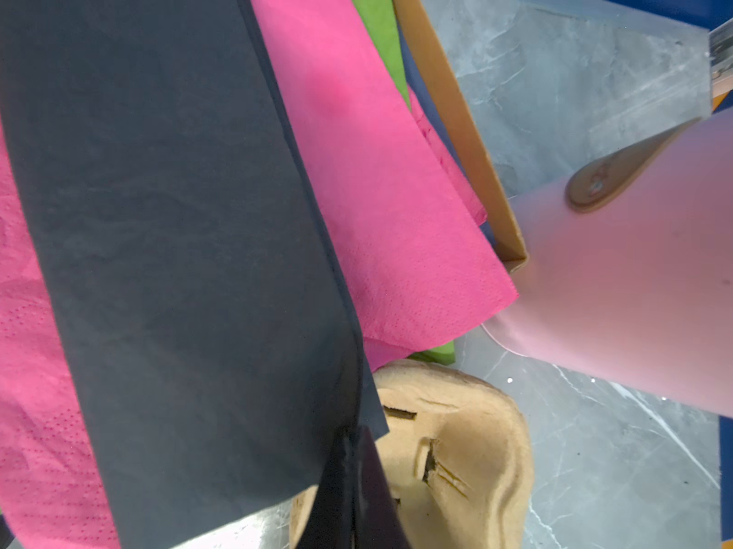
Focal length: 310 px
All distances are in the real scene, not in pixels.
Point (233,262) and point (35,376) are 7.4 cm apart.
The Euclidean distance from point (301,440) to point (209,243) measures 7.2 cm.
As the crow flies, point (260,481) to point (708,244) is 15.2 cm.
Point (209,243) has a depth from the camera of 10.7 cm.
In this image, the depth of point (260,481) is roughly 10.5 cm.
